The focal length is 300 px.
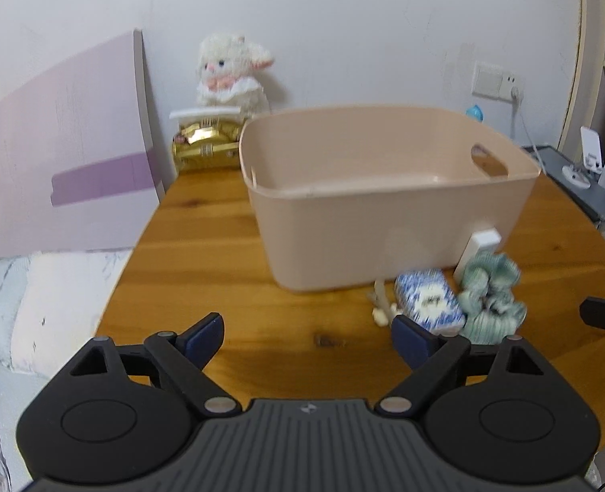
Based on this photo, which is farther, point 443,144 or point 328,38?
point 328,38

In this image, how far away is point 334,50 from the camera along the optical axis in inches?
22.17

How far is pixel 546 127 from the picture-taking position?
2.115 feet

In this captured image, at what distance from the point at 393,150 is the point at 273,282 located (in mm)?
256

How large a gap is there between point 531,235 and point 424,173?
0.192 m

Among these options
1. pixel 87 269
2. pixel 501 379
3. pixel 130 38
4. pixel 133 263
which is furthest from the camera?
pixel 87 269

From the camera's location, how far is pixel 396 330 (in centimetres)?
13.5

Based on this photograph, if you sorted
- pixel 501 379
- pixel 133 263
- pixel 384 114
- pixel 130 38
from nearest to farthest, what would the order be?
pixel 501 379
pixel 133 263
pixel 384 114
pixel 130 38

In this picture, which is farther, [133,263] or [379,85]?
[379,85]

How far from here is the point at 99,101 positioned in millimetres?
525

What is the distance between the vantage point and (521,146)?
2.289 feet

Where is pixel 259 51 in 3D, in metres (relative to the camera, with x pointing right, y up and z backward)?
(-0.086, 0.380, -0.495)

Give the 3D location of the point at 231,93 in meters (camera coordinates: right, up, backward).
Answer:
(-0.133, 0.282, -0.497)

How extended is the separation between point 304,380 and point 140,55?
0.720m

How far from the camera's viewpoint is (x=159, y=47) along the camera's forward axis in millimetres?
525

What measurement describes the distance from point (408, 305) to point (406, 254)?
0.151ft

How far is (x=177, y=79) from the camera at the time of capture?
0.586m

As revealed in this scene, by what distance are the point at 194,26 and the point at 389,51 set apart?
0.446 metres

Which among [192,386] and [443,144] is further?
[443,144]

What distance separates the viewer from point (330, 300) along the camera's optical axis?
0.284 meters

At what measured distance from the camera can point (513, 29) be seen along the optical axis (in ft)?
1.539

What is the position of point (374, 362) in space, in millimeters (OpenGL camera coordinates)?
(60, -97, -232)

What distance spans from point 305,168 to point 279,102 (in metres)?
0.341
